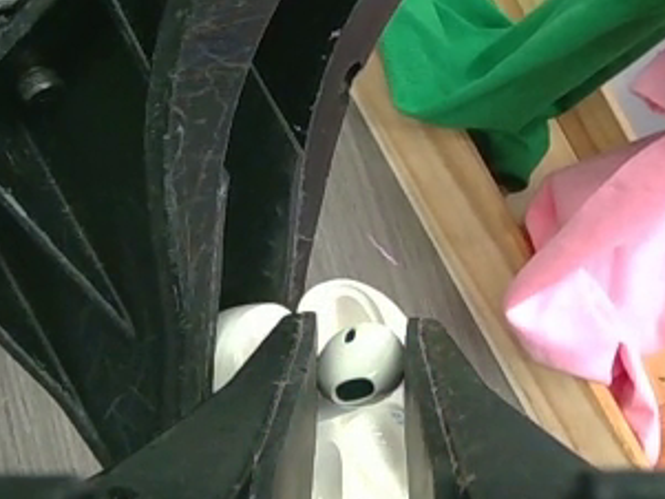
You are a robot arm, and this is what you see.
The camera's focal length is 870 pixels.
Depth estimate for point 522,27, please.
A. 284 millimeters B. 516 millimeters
B
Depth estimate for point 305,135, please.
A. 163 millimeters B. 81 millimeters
A
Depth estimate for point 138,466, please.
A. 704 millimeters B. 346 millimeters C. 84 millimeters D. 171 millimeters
C
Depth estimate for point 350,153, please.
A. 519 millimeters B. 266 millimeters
A
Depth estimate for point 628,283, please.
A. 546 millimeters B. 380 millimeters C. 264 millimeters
A
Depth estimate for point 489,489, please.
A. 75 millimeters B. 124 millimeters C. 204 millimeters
A
